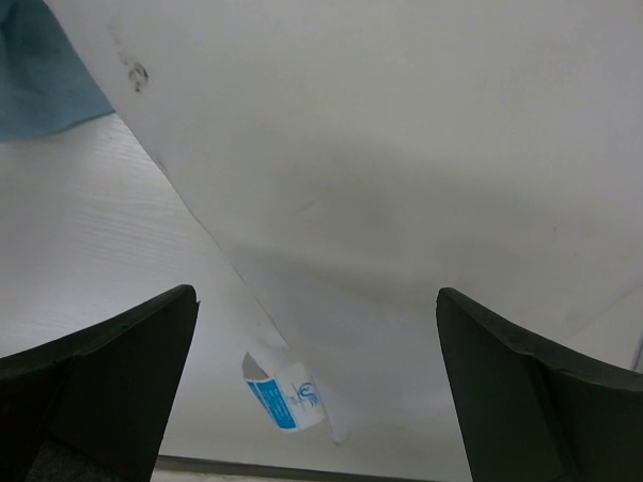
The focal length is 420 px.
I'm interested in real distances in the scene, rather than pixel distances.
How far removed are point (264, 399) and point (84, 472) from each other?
0.714 feet

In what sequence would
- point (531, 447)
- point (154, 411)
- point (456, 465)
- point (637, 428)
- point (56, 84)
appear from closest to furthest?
point (637, 428)
point (531, 447)
point (154, 411)
point (56, 84)
point (456, 465)

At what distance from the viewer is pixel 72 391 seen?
81 mm

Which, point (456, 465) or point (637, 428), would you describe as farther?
point (456, 465)

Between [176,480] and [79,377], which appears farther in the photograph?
[176,480]

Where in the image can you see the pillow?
[407, 150]

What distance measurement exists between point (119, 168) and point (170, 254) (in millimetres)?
78

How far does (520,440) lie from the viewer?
0.083m

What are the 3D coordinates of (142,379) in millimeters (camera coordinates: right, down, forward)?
(-47, 36, 110)

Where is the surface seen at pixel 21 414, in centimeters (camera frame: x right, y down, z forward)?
(-4.8, 2.8, 6.8)

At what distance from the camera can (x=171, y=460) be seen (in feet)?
1.230

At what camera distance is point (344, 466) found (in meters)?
0.404

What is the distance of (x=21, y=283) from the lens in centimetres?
33.3

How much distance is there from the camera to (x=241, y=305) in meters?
0.364

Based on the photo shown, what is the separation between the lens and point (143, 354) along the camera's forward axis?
0.361 feet

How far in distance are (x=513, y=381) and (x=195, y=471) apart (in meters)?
0.377

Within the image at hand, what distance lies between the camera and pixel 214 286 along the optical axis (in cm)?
35.8
